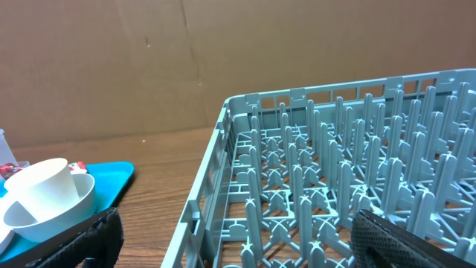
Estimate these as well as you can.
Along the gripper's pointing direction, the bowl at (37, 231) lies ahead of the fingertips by 163 mm.
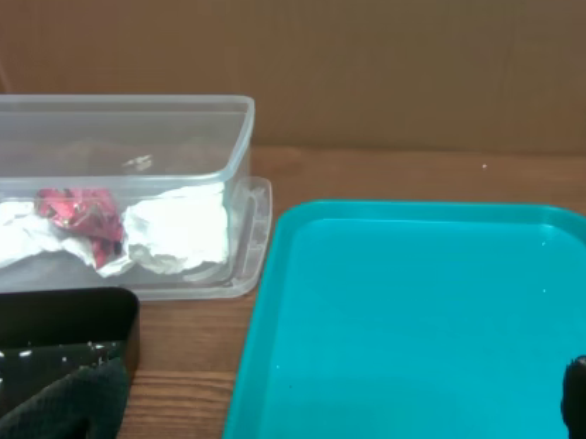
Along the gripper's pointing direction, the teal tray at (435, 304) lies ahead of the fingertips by 216 mm.
